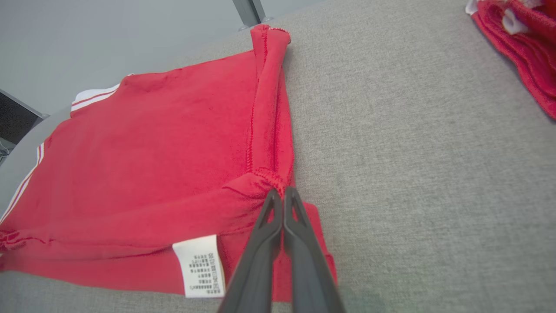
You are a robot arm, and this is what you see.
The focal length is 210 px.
depth from camera for pixel (x=119, y=70)
(Unit: inches)
Answer:
That's 28.1 in.
What is the direct line distance between pixel (x=180, y=72) and pixel (x=119, y=70)? (Unit: inches)
Answer:
Straight line: 25.9 in.
Work out how far pixel (x=358, y=230) is from the camera's viewpoint. (Unit: inches)
Answer:
Estimated at 4.8 in.
